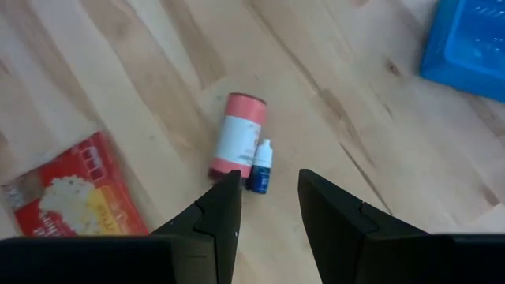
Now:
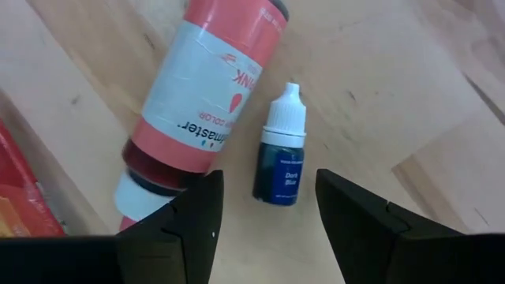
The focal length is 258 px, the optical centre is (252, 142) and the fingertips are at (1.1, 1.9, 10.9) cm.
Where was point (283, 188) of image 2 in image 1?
[261, 185]
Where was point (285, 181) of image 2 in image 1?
[262, 182]
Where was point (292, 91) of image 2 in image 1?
[266, 142]
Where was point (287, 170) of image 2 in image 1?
[263, 177]
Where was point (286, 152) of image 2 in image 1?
[263, 169]
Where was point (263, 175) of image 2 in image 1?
[252, 179]
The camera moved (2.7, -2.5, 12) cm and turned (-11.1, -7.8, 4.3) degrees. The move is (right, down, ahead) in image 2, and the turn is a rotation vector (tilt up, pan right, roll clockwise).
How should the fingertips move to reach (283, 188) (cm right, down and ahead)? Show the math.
Same point in image 1: (261, 185)
Lens distortion: small
Without the rotation = (261, 185) rotated by (11.1, 7.8, -4.3) degrees = (298, 133)
Parallax in y = 133 − 188 = -55 px
Pixels from centre = 133 − 142 = -9 px
Depth = (focal length × move down − pixels from centre × move ahead) / parallax = (258 × (-2.5) − (-9) × 12) / (-55) = (-645 − (-108)) / (-55) = -537 / (-55) = 9.8 cm
Right of the camera = (x − centre x) × depth / focal length = (283 − 252) × 9.8 / 258 = 1.2 cm
Down from the camera = (y − centre y) × depth / focal length = (188 − 142) × 9.8 / 258 = 1.7 cm
From the fingertips = (right, down, depth) − fingertips = (1.2, 1.7, 9.8) − (1.1, 1.9, 10.9) = (0.1, -0.2, -1.1) cm
Between the fingers? yes
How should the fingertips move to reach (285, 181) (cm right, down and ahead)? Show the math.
Same point in image 1: (262, 182)
Lens distortion: small
Without the rotation = (262, 182) rotated by (11.1, 7.8, -4.3) degrees = (298, 130)
Parallax in y = 130 − 181 = -51 px
Pixels from centre = 130 − 142 = -12 px
Depth = (focal length × move down − pixels from centre × move ahead) / parallax = (258 × (-2.5) − (-12) × 12) / (-51) = (-645 − (-144)) / (-51) = -501 / (-51) = 9.8 cm
Right of the camera = (x − centre x) × depth / focal length = (285 − 252) × 9.8 / 258 = 1.3 cm
Down from the camera = (y − centre y) × depth / focal length = (181 − 142) × 9.8 / 258 = 1.5 cm
From the fingertips = (right, down, depth) − fingertips = (1.3, 1.5, 9.8) − (1.1, 1.9, 10.9) = (0.2, -0.4, -1.1) cm
Between the fingers? yes
